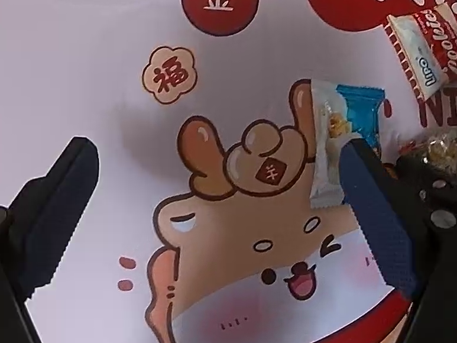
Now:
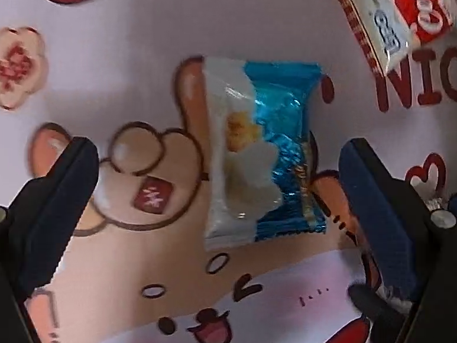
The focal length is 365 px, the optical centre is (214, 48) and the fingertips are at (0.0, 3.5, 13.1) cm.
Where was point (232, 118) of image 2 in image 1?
[332, 117]
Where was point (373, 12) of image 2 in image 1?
[418, 58]
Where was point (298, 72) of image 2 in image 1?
[369, 94]
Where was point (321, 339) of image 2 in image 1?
[376, 299]
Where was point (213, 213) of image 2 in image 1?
[317, 183]
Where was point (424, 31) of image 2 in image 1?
[452, 72]
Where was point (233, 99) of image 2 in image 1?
[332, 106]
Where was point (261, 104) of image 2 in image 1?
[349, 110]
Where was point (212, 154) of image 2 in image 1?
[318, 141]
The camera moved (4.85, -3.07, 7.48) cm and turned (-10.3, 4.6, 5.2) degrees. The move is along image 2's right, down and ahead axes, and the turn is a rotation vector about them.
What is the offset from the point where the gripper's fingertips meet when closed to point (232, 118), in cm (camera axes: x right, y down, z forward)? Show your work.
Same point in image 1: (332, 117)
Lens distortion: small
With the camera's turn undone = (332, 117) rotated by (10.3, -4.6, -5.2) degrees = (301, 41)
Parallax in y = 41 - 118 = -77 px
Pixels from centre = 41 - 48 = -7 px
Depth = (focal length × move down - pixels from centre × move ahead) / parallax = (365 × (-3.07) - (-7) × 7.48) / (-77) = (-1120.55 - (-52.36)) / (-77) = -1068.19 / (-77) = 13.9 cm
Right of the camera = (x - centre x) × depth / focal length = (232 - 214) × 13.9 / 365 = 0.7 cm
Down from the camera = (y - centre y) × depth / focal length = (118 - 48) × 13.9 / 365 = 2.7 cm
From the fingertips = (right, down, depth) - fingertips = (0.7, 2.7, 13.9) - (0.0, 3.5, 13.1) = (0.7, -0.8, 0.8) cm
Between the fingers? maybe
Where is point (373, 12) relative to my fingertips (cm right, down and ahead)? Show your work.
Same point in image 1: (418, 58)
Lens distortion: large, but it mostly cancels out here
With the camera's turn undone = (418, 58) rotated by (10.3, -4.6, -5.2) degrees = (381, -24)
Parallax in y = -24 - 12 = -36 px
Pixels from centre = -24 - 48 = -72 px
Depth = (focal length × move down - pixels from centre × move ahead) / parallax = (365 × (-3.07) - (-72) × 7.48) / (-36) = (-1120.55 - (-538.56)) / (-36) = -581.99 / (-36) = 16.2 cm
Right of the camera ≈ 7.5 cm
Down from the camera ≈ -1.7 cm
From the fingertips = (right, down, depth) - fingertips = (7.5, -1.7, 16.2) - (0.0, 3.5, 13.1) = (7.5, -5.2, 3.1) cm
Between the fingers? no
